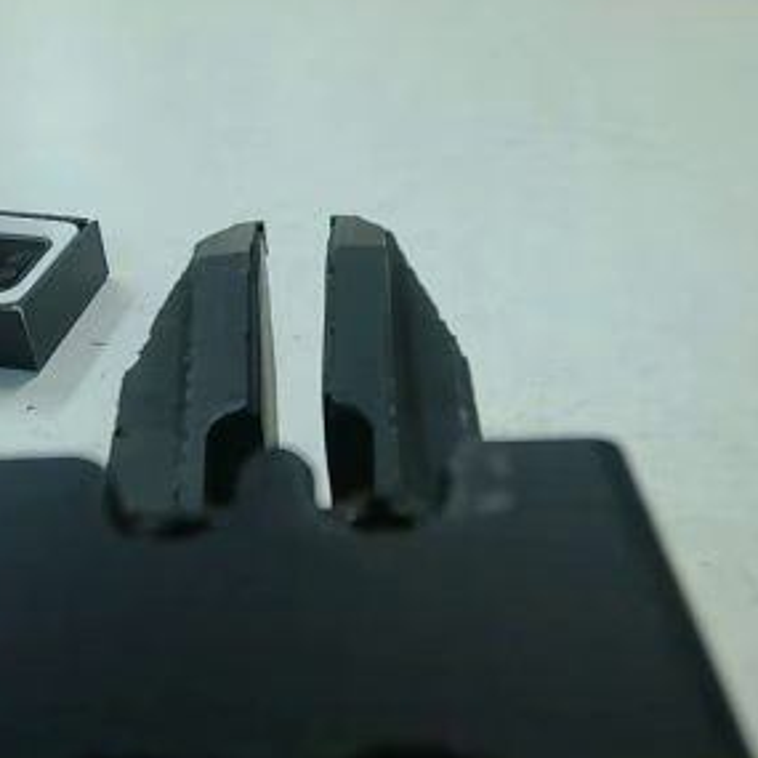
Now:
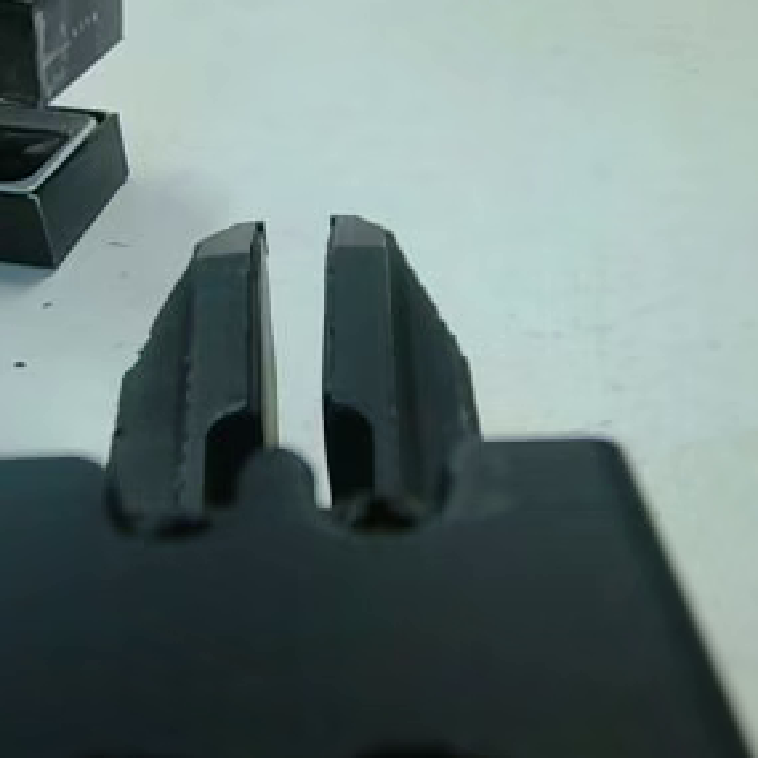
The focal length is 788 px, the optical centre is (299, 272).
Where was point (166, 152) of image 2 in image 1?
[144, 251]
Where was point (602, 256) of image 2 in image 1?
[547, 350]
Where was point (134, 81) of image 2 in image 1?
[116, 183]
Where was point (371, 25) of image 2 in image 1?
[339, 117]
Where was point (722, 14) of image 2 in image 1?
[667, 103]
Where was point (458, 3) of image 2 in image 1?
[422, 95]
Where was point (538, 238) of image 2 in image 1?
[489, 332]
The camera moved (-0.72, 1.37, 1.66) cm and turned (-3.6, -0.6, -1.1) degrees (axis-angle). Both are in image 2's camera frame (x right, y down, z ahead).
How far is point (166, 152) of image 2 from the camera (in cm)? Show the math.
In image 1: (144, 251)
Lens distortion: small
Without the rotation = (144, 251) rotated by (3.6, 0.6, 1.1) degrees = (153, 198)
Disparity in y = 198 - 152 = 46 px
Pixels from centre = 198 - 272 = -74 px
Depth = (focal length * move down - pixels from centre * move ahead) / disparity = (788 * 1.37 - (-74) * 1.66) / 46 = (1079.56 - (-122.84)) / 46 = 1202.4 / 46 = 26.1 cm
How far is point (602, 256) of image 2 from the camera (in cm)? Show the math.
In image 1: (547, 350)
Lens distortion: small
Without the rotation = (547, 350) rotated by (3.6, 0.6, 1.1) degrees = (554, 305)
Disparity in y = 305 - 256 = 49 px
Pixels from centre = 305 - 272 = 33 px
Depth = (focal length * move down - pixels from centre * move ahead) / disparity = (788 * 1.37 - 33 * 1.66) / 49 = (1079.56 - 54.78) / 49 = 1024.78 / 49 = 20.9 cm
